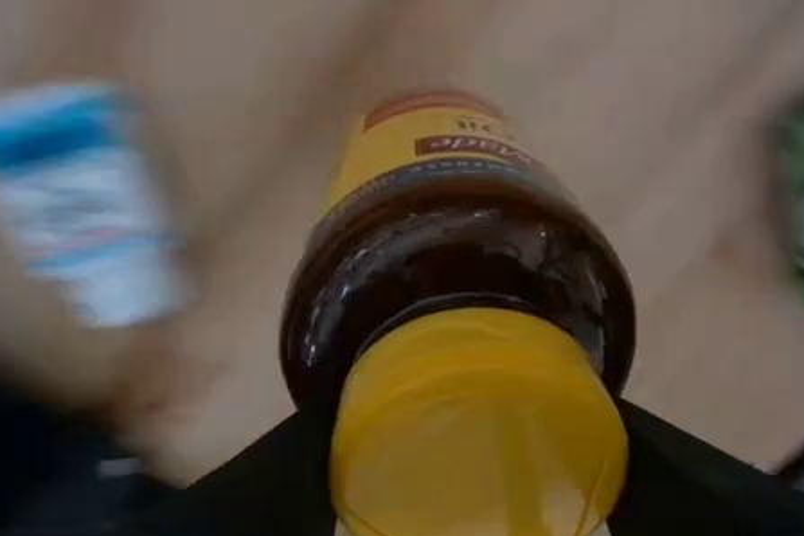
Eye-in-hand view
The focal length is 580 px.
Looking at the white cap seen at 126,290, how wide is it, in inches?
1.0 in
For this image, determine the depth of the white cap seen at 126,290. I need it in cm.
21.7 cm
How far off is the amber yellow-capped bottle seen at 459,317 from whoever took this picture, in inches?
3.6 in
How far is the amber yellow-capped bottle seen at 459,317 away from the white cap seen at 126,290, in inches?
6.8 in
